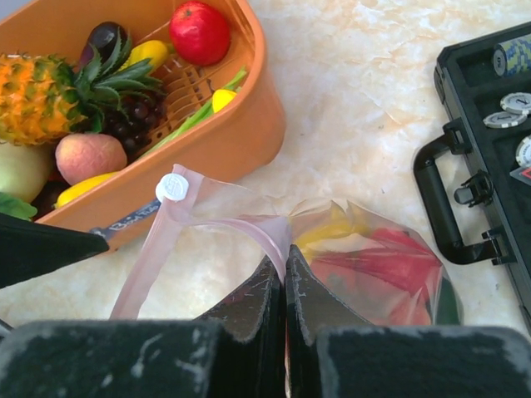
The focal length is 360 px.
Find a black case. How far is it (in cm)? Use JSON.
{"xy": [528, 215], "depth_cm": 34.4}
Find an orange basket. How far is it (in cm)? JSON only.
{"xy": [230, 144], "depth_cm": 36.0}
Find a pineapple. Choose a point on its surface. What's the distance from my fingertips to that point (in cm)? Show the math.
Where the fingertips would meet: at (284, 250), depth ≈ 14.9 cm
Pineapple: at (35, 102), depth ≈ 36.7 cm
Forward = object depth - fingertip depth = 36.7 - 14.9 = 21.8 cm
Right of the fingertips ≈ -26.3 cm
Down from the fingertips ≈ -12.2 cm
Straight-line distance = sqrt(forward^2 + right^2 + down^2) = sqrt(21.8^2 + (-26.3)^2 + (-12.2)^2) = 36.3 cm
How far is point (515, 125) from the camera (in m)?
0.36
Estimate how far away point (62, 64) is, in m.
0.39
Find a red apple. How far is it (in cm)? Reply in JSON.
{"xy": [199, 30], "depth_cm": 45.0}
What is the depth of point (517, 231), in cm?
33.4
